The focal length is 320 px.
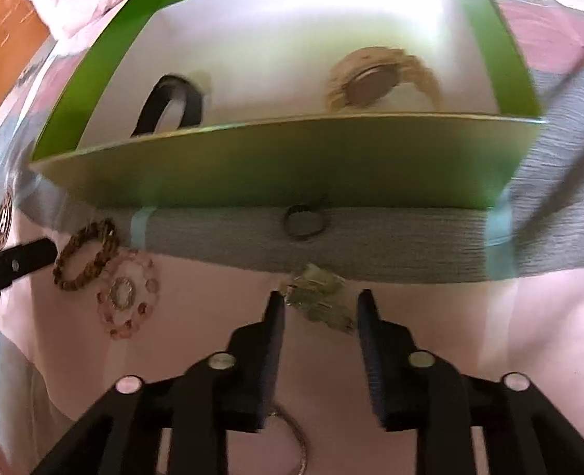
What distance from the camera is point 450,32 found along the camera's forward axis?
17.7 centimetres

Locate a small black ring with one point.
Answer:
(303, 223)

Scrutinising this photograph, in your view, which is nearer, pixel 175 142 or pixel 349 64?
pixel 175 142

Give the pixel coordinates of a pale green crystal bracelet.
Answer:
(318, 295)

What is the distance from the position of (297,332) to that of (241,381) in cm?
7.5

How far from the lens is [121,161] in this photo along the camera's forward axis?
0.137 meters

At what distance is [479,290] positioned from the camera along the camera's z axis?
12.9cm

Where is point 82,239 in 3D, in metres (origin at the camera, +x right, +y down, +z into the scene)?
(-0.164, 0.004, 0.211)

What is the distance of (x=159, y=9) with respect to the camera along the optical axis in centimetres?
23.8

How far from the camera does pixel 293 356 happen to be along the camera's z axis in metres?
0.145

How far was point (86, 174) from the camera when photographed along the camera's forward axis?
15.7 centimetres

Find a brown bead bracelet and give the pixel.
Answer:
(86, 254)

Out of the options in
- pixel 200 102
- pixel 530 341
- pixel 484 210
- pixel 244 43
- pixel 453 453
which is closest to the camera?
pixel 453 453

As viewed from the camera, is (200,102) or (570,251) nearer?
(570,251)

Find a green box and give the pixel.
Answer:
[275,172]

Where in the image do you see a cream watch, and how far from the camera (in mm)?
(382, 83), 155 mm

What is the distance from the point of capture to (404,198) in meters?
0.144

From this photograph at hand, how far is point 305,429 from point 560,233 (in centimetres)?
16.0

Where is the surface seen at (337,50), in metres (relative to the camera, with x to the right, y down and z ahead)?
(0.031, -0.135, 0.202)

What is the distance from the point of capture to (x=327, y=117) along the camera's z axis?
9.5 cm

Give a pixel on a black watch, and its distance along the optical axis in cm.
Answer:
(170, 104), 22.6 cm

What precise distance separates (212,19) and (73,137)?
17.3 centimetres

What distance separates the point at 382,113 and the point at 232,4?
0.243m
